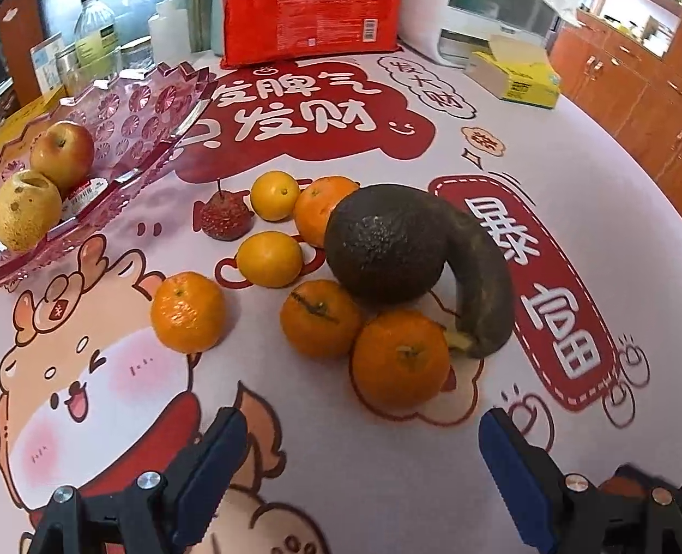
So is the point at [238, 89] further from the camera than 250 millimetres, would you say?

Yes.

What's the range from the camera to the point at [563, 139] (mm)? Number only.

376

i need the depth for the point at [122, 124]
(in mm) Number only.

261

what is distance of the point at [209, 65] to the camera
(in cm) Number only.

41.3

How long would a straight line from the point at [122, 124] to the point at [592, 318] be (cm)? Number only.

45.1

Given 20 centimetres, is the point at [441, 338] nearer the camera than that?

Yes.

